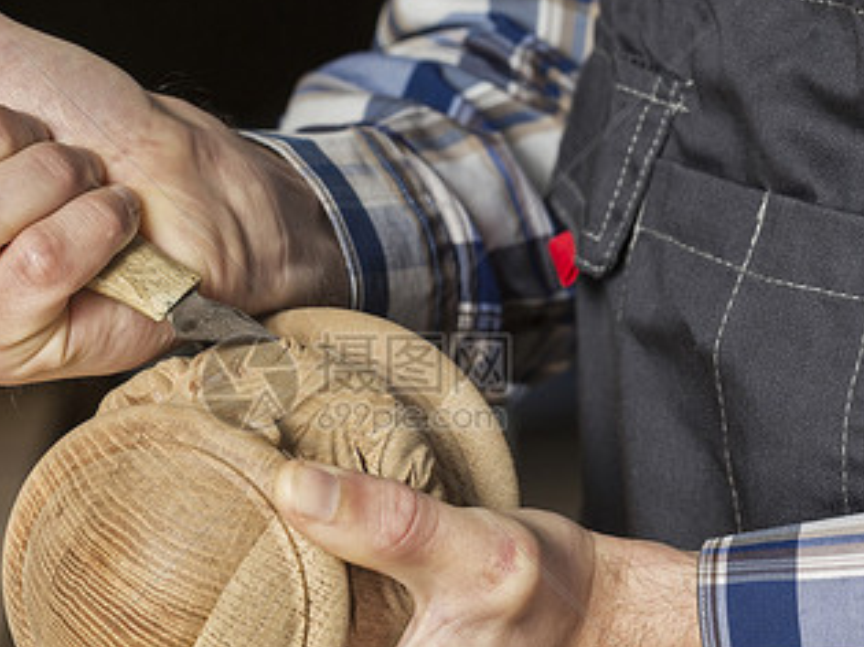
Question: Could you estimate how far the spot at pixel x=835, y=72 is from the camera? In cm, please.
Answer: around 77 centimetres

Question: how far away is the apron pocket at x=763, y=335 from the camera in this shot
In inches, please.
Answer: around 31 inches

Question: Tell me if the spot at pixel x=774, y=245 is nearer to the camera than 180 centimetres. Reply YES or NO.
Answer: YES

